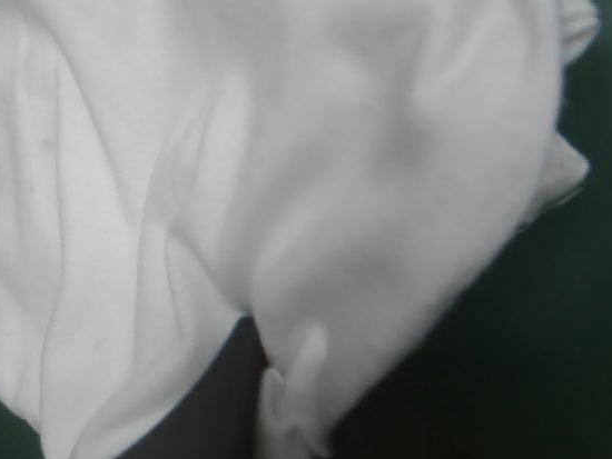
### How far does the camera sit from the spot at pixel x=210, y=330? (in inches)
That's 5.2 inches.

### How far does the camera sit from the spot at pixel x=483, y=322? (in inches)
That's 4.2 inches.

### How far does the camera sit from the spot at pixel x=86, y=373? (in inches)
That's 6.3 inches.

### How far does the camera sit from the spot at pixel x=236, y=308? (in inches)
That's 5.1 inches.

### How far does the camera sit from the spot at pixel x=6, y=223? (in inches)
That's 7.6 inches.

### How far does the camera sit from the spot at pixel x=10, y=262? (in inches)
That's 7.5 inches.

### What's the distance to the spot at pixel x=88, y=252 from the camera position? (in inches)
6.5 inches or so.

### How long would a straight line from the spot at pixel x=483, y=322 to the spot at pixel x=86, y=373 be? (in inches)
About 4.5 inches apart.

